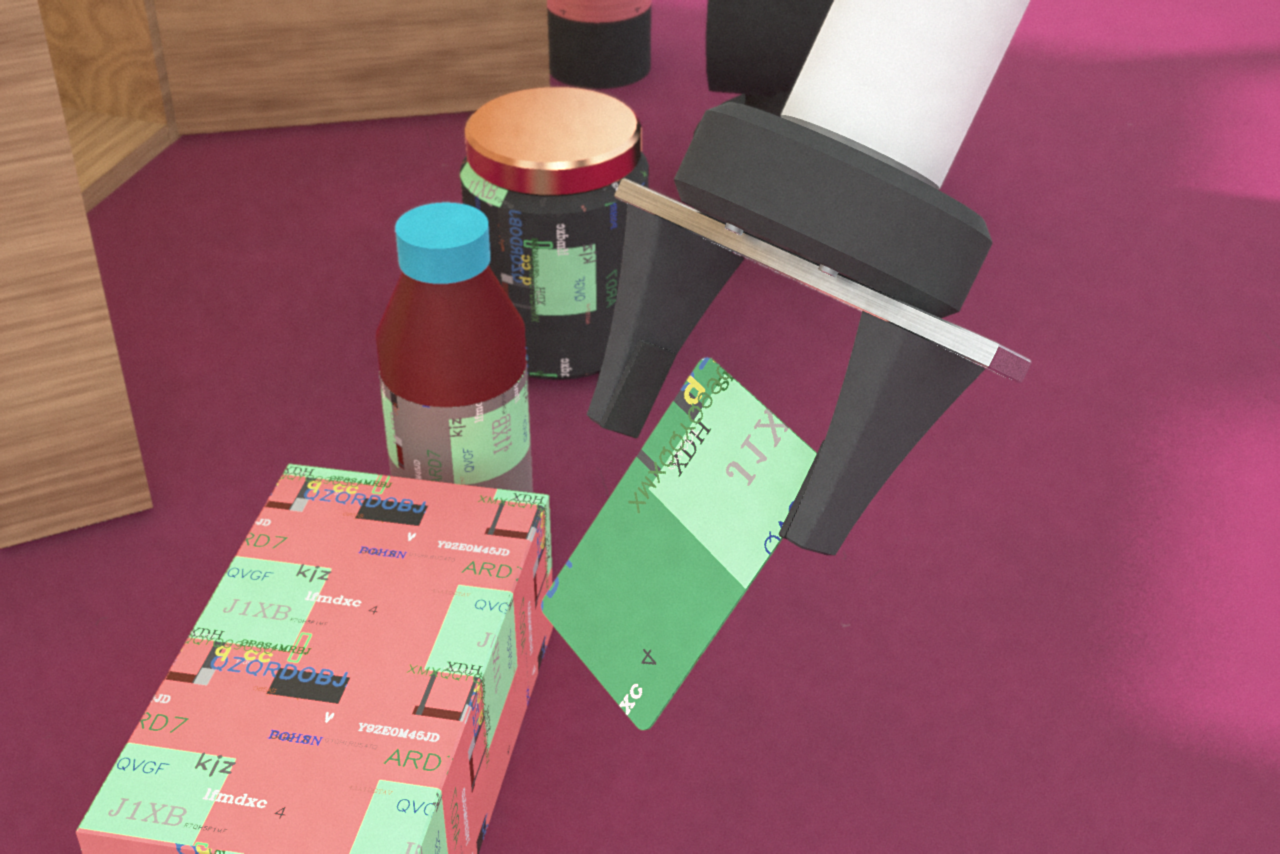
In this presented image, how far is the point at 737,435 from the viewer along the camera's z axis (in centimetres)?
42.5

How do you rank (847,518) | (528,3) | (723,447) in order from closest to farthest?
1. (847,518)
2. (723,447)
3. (528,3)

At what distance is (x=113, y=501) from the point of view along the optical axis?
2.027ft

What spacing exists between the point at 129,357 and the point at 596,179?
226 mm

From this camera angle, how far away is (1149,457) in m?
0.658

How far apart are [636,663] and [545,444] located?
0.796 ft

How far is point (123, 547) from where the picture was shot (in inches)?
24.12

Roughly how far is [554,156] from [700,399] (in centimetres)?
23.3

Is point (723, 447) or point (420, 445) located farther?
point (420, 445)

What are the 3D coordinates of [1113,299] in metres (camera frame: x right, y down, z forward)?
(0.217, -0.058, 0.752)

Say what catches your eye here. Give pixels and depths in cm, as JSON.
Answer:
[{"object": "jar", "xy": [555, 215], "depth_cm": 64.5}, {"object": "card", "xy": [678, 541], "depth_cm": 43.0}]

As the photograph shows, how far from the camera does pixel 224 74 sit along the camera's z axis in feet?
2.827

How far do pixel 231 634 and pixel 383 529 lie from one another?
2.45 inches

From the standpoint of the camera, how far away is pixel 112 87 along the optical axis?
0.864m

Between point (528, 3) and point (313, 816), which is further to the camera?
point (528, 3)

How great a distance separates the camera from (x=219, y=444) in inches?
26.12

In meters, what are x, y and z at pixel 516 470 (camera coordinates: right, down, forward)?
(-0.043, 0.015, 0.577)

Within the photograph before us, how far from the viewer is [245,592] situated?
0.505 meters
